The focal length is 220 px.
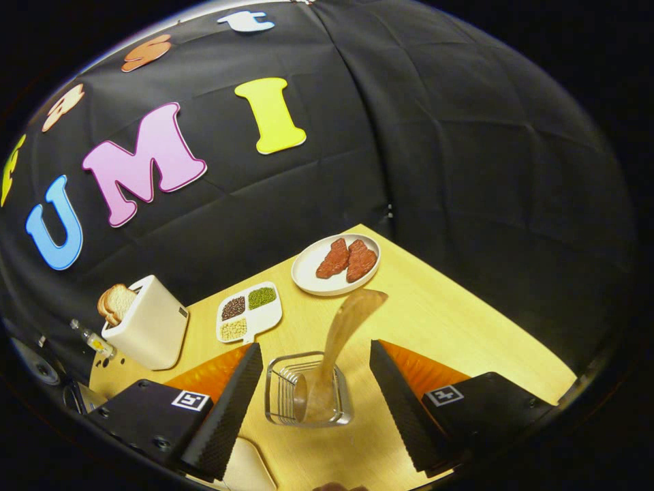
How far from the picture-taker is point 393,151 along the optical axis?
68.4cm

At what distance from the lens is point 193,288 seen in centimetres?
58.2

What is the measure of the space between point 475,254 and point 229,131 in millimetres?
905

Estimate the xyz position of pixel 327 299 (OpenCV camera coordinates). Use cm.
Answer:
(0.1, 11.2, 39.3)

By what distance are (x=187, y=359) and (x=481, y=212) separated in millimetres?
910

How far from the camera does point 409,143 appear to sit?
62.1cm

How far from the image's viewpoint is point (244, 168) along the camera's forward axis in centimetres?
54.2

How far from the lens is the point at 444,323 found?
26.3 cm

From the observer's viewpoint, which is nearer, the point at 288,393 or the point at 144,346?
the point at 288,393

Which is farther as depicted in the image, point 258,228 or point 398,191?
point 398,191

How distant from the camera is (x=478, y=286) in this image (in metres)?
0.687

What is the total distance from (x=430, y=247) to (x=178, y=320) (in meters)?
0.887

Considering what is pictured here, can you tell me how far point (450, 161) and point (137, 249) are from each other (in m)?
0.997

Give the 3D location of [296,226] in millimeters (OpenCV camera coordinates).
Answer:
(-95, -70, 679)

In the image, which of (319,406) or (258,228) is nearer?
(319,406)

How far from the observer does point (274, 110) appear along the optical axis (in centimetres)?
51.1

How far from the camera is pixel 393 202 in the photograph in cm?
82.4
